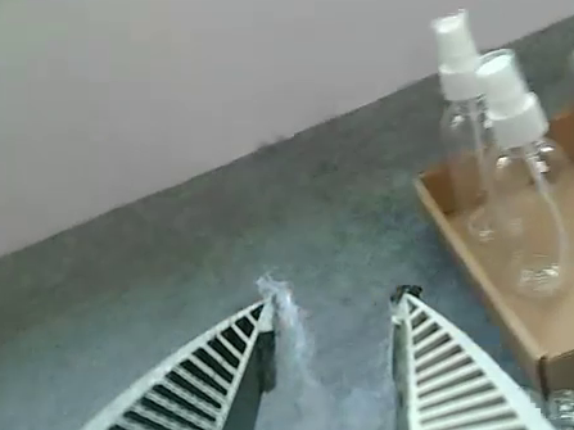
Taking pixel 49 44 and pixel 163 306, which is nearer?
pixel 163 306

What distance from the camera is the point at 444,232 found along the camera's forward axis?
1.115ft

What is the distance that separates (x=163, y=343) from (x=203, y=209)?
4.76 inches

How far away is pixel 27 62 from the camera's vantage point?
46.2 centimetres

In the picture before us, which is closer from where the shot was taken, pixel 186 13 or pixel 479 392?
pixel 479 392

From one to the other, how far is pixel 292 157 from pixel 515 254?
203 millimetres

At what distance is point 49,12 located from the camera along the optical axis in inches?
17.31

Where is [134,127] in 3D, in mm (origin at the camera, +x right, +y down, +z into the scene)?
(-135, -77, 517)

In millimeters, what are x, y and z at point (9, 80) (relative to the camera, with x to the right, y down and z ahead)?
(-222, -108, 469)

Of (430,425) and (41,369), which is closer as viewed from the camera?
(430,425)

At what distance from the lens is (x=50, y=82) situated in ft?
1.56

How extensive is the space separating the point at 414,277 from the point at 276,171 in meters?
0.16

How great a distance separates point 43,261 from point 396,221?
1.032 ft

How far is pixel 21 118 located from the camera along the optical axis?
1.619ft

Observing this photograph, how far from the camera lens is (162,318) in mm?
410

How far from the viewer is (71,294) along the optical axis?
466mm

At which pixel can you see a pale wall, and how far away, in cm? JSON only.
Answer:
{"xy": [140, 69], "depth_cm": 48.2}

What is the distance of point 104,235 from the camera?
0.50 m
